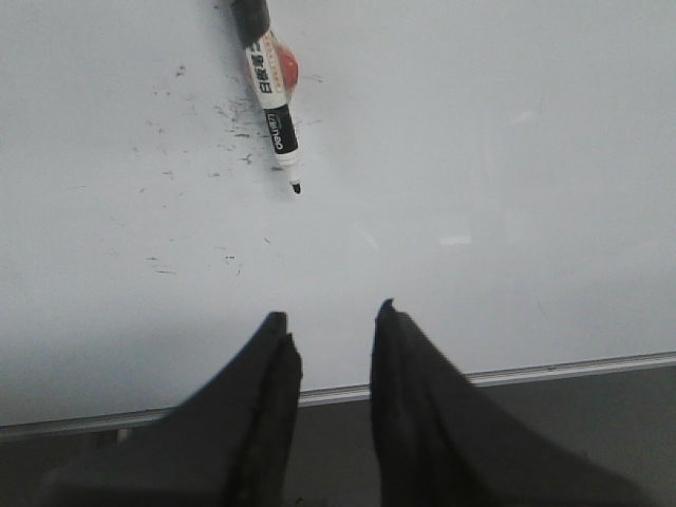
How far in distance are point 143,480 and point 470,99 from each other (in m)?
0.30

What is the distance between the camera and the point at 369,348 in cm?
42.9

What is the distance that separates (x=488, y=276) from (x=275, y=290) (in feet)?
0.54

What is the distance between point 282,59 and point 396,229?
0.14m

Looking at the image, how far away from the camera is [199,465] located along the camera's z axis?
0.202 feet

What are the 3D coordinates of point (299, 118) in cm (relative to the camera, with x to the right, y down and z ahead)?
(-2.4, -6.9, 31.9)

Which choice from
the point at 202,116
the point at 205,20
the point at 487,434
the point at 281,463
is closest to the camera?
the point at 487,434

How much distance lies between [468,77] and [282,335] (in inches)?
10.08

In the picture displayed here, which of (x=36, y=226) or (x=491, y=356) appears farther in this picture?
(x=491, y=356)

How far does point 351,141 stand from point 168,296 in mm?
176

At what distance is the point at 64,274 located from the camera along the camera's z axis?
359mm

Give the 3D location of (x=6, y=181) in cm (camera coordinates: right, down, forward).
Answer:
(-20.4, -3.0, 32.0)

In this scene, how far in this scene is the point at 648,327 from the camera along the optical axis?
444mm

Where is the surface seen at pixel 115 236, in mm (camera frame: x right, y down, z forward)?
(-149, 4, 347)

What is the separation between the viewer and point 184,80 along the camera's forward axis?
301 mm

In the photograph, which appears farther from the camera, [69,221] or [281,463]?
[69,221]

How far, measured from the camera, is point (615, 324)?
1.440ft

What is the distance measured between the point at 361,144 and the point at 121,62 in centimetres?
14.7

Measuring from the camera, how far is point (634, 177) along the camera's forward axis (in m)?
0.36

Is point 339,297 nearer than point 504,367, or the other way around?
point 339,297

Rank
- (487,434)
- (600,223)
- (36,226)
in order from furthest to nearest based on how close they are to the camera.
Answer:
(600,223) → (36,226) → (487,434)

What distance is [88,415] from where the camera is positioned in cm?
44.0

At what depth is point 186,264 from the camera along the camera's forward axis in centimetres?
36.6
